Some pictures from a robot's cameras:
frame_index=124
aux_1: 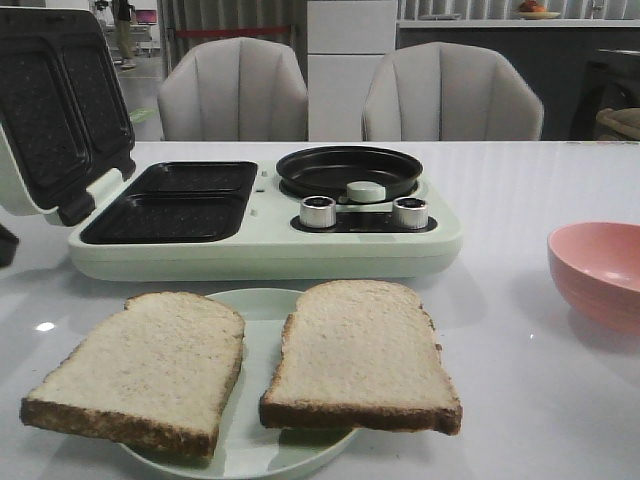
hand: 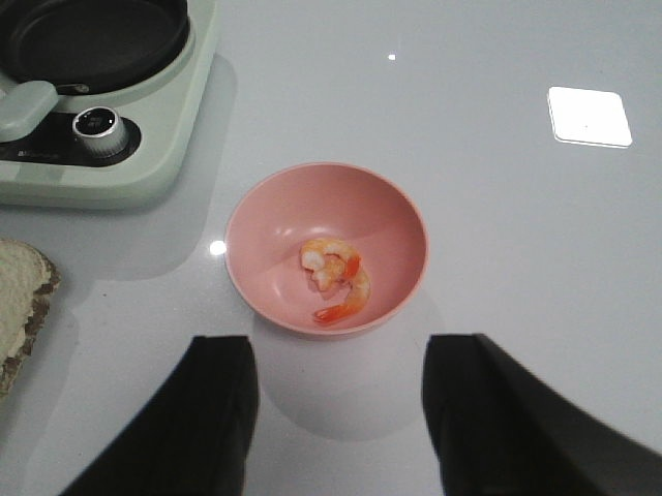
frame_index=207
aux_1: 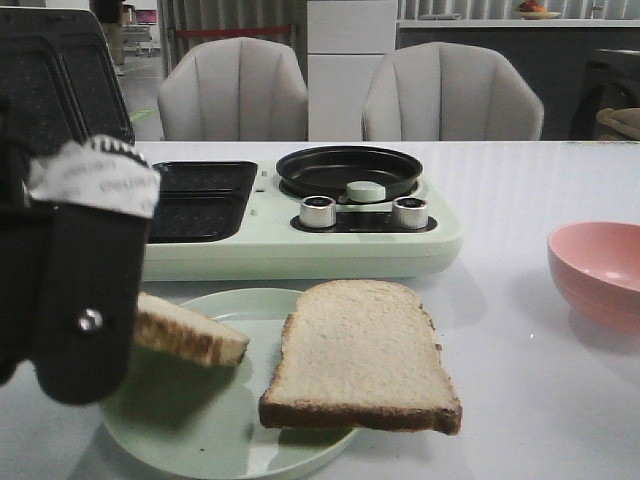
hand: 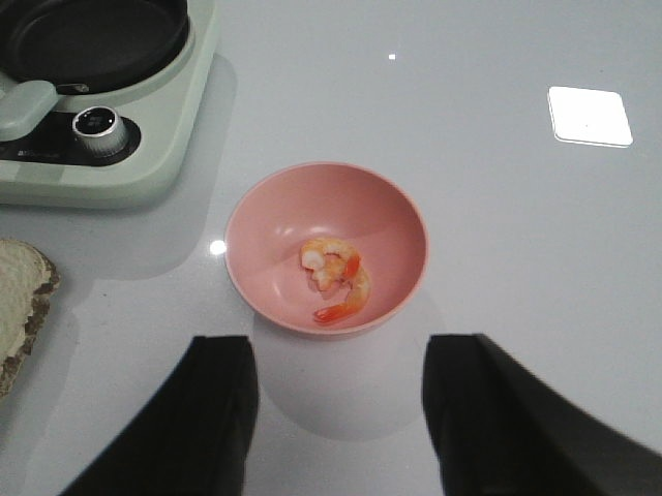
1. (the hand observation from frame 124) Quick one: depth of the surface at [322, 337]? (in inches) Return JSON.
{"estimate_in": 12.1}
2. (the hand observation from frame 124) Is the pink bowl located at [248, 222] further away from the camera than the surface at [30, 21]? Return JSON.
{"estimate": false}
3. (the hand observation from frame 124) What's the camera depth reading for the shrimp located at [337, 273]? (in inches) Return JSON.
{"estimate_in": 14.4}
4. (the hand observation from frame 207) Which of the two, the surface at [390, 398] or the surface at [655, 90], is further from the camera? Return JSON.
{"estimate": "surface at [655, 90]"}
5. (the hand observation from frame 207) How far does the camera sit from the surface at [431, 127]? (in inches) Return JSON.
{"estimate_in": 18.8}
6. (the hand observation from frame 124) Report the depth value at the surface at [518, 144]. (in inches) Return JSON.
{"estimate_in": 18.4}
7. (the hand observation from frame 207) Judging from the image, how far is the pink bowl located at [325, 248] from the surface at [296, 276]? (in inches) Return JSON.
{"estimate_in": 1.2}
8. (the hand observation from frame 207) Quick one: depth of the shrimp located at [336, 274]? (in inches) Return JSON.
{"estimate_in": 14.4}
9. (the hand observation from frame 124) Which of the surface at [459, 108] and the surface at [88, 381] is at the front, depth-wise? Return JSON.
{"estimate": "surface at [88, 381]"}
